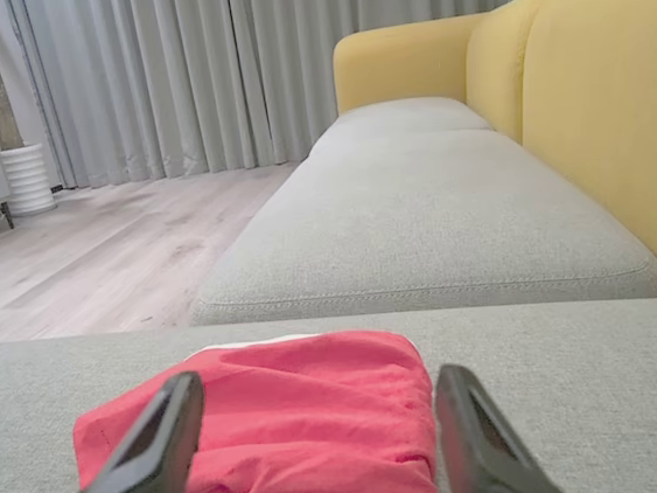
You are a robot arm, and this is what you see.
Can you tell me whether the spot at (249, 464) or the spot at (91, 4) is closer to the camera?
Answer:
The spot at (249, 464) is closest.
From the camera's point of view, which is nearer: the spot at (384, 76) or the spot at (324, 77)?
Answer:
The spot at (384, 76), by the look of it.
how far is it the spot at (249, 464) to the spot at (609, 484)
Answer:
approx 0.16 metres
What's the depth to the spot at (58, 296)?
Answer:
That's 1.88 metres.
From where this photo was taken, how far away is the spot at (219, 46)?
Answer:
Its depth is about 3.78 metres.
